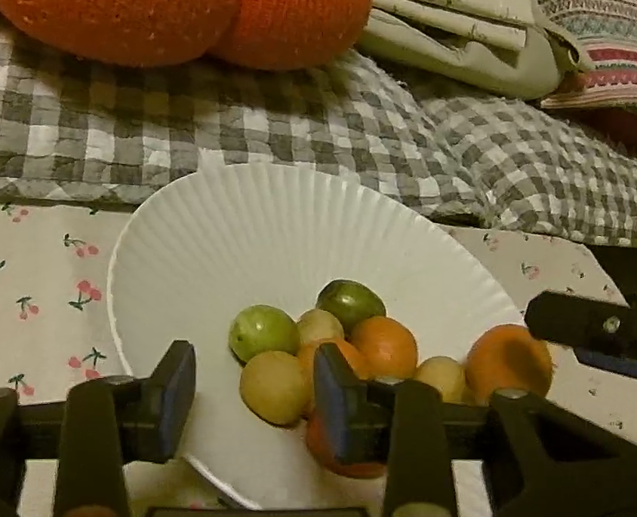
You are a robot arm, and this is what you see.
<question>Is the striped cushion at x=618, y=19 nearer than 26 centimetres to the camera or not?
1: Yes
2: No</question>
<answer>2</answer>
<question>In the actual world, the large orange at x=509, y=362 is how far from the white fluted plate at x=263, y=237?
1: 13.4 centimetres
2: 28.2 centimetres</question>
<answer>1</answer>
<question>Depth of the large orange at x=509, y=362 from the viewer?
1: 44.5 centimetres
2: 23.2 centimetres</question>
<answer>2</answer>
<question>What's the depth of the white fluted plate at x=263, y=237 in this frame?
1: 113.6 centimetres
2: 56.7 centimetres
3: 14.1 centimetres
4: 28.3 centimetres</question>
<answer>4</answer>
<question>Given 40 centimetres, is pixel x=226, y=27 nearer the camera than that?
1: No
2: Yes</question>
<answer>2</answer>
